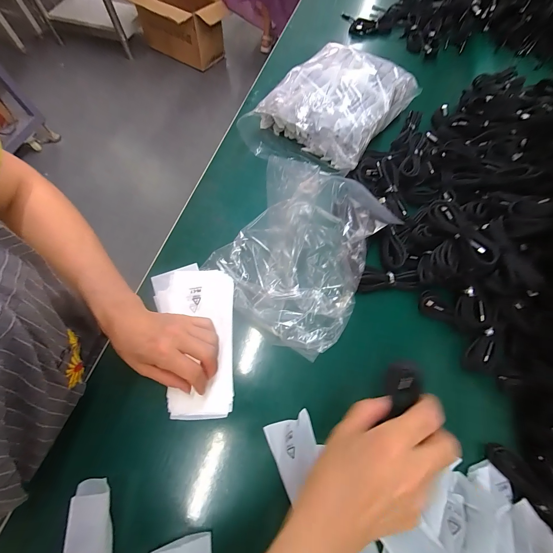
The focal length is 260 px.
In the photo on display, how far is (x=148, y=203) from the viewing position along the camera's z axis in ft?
6.63

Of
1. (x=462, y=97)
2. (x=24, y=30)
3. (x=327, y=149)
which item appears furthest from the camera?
(x=24, y=30)

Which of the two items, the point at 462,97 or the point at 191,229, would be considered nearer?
the point at 191,229

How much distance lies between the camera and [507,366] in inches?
12.67

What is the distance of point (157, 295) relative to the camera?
0.37 m

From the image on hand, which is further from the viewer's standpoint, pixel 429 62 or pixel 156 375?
pixel 429 62

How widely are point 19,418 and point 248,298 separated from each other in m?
0.25

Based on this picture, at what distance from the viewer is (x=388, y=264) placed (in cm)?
38.3

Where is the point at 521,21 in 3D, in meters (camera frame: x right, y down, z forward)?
(0.524, -0.545, 0.562)

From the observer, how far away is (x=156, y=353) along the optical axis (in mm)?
268

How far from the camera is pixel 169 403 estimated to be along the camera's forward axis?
0.32m

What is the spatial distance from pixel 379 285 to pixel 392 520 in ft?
0.86

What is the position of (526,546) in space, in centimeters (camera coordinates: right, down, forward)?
(23.8, 25.6, 25.0)

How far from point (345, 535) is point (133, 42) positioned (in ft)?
7.06

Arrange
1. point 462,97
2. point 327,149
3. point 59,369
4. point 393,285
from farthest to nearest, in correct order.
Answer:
point 462,97
point 327,149
point 393,285
point 59,369

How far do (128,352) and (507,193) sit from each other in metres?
0.50

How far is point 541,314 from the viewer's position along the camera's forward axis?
29.9 cm

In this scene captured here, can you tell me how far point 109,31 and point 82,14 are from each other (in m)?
0.12

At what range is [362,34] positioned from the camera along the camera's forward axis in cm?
62.1

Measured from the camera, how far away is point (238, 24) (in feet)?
4.76

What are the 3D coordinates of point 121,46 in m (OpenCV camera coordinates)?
(-0.841, -1.248, 1.426)

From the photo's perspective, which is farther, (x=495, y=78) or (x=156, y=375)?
(x=495, y=78)

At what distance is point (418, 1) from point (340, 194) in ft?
2.31
